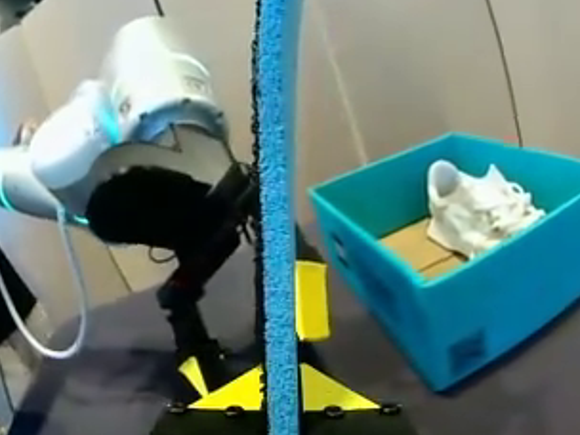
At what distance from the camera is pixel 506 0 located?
147.7 centimetres

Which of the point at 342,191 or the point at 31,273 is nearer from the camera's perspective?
the point at 342,191

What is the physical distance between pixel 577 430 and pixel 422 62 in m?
1.718

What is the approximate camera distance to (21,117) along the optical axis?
1610 mm

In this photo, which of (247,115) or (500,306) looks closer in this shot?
(500,306)

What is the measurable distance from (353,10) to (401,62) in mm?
319

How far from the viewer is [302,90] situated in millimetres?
1691

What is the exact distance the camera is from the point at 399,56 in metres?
1.679

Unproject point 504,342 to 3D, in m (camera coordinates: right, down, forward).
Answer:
(0.228, 0.133, 0.370)

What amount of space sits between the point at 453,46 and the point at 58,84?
1835 mm

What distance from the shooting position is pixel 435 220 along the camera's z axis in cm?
60.6

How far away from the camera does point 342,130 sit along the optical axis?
1.813 metres

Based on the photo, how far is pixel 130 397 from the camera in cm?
52.1

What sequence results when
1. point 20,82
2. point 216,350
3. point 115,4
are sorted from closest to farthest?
point 216,350 < point 115,4 < point 20,82

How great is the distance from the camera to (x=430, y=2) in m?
1.559

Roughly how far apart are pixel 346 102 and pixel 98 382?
157.4 centimetres

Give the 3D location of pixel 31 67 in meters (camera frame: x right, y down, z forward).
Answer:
(-1.260, -0.734, 1.569)
